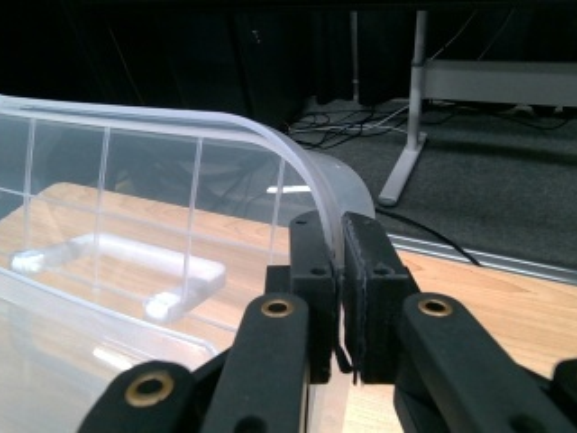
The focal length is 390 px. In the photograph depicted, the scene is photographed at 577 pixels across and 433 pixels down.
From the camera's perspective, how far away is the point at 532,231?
124.9 cm

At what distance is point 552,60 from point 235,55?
4.086 ft

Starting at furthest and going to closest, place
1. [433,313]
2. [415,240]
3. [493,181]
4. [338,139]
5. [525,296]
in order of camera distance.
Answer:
[338,139] → [493,181] → [415,240] → [525,296] → [433,313]

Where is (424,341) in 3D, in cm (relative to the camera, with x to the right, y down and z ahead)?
(2.1, 2.0, 6.0)

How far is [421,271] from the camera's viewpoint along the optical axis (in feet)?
1.239

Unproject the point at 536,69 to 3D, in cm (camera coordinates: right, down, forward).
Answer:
(84.9, -50.4, 130.9)

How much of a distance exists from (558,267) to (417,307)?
1321 millimetres

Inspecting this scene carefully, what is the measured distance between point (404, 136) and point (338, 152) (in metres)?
0.318

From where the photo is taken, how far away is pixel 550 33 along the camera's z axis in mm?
1465

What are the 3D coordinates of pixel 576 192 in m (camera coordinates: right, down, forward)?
(1.022, -0.087, 1.355)

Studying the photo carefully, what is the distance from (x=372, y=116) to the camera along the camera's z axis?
1.915 metres

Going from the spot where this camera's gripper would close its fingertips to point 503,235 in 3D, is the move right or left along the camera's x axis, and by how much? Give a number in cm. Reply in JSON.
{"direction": "right", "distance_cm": 69.3}

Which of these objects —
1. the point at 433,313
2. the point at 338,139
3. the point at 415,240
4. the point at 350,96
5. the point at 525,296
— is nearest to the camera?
the point at 433,313

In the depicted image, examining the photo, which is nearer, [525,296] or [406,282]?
[406,282]

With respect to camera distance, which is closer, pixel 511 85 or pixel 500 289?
pixel 500 289

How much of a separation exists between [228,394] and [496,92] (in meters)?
1.629

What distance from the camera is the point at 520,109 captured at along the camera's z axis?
5.965ft

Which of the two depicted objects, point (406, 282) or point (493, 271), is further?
point (493, 271)

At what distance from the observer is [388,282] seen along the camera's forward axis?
0.075 meters

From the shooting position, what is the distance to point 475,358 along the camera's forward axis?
56 millimetres

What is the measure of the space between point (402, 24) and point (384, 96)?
0.358m

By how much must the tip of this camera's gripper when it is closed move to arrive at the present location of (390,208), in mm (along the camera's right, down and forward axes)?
(362, -36, 1314)

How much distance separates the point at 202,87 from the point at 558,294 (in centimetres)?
137.1

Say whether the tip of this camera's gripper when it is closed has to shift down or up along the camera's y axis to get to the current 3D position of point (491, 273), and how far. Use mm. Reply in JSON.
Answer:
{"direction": "down", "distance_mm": 47}

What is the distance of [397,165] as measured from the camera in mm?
1560

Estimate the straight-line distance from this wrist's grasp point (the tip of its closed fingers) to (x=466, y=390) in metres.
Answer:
0.065

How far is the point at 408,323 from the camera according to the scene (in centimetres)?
6.6
